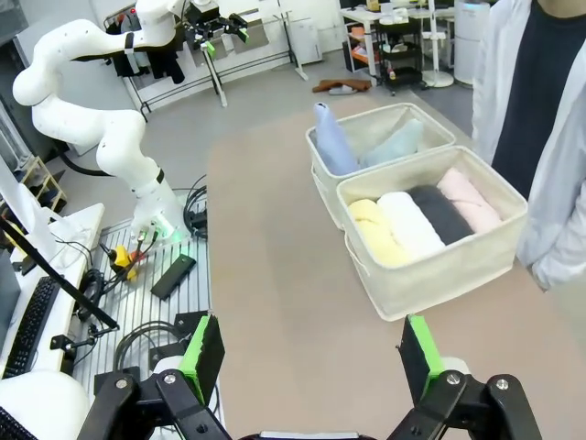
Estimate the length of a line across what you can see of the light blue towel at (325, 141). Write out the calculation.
Actual size: about 6.7 cm
Endpoints: (316, 146), (344, 133)
Size in pixels = sqrt((344 - 316)^2 + (146 - 133)^2) = 31 px
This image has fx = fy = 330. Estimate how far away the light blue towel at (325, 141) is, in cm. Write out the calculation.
Distance from the camera = focal length * actual size / size in pixels = 330 * 6.7 / 31 = 71.3 cm
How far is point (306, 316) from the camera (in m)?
0.574
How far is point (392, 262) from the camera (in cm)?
50.3
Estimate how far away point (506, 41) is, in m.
0.500
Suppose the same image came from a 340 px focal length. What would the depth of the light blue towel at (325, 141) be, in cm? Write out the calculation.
Distance from the camera = focal length * actual size / size in pixels = 340 * 6.7 / 31 = 73.5 cm
